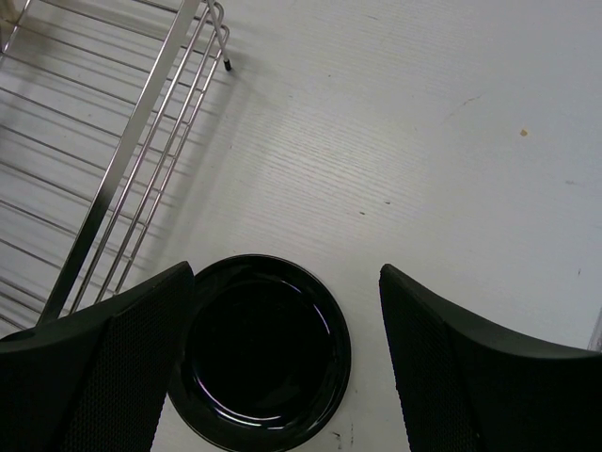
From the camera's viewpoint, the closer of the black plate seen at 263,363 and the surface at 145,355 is the surface at 145,355.
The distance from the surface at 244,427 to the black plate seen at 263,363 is 49 mm.
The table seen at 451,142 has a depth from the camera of 299 mm.
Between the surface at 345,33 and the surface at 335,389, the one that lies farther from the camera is the surface at 345,33.
